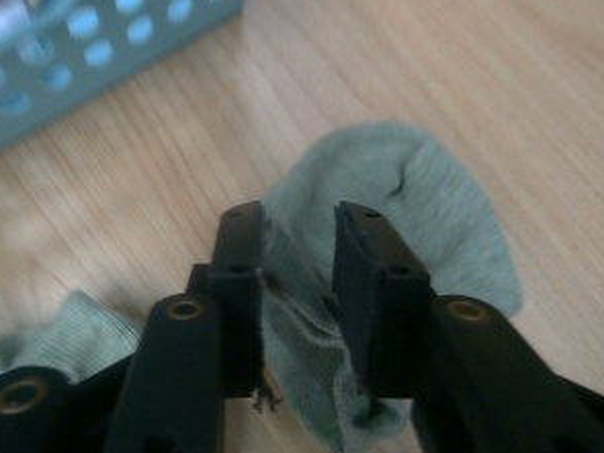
Pixel x=46, y=193 has a depth from the camera of 6 inches.
Seen from the camera, pixel x=58, y=308 lies at a depth of 5 inches.
The green sock located at x=394, y=195 lies at roughly 5 inches from the camera.
From the viewpoint of this photo, pixel x=17, y=128 is 5 inches away.
Between pixel x=150, y=353 and pixel x=521, y=246, the more distant from the lens is pixel x=521, y=246.
The range from the camera to pixel x=392, y=230 is 4 inches.
The photo places pixel x=222, y=136 at a depth of 6 inches.
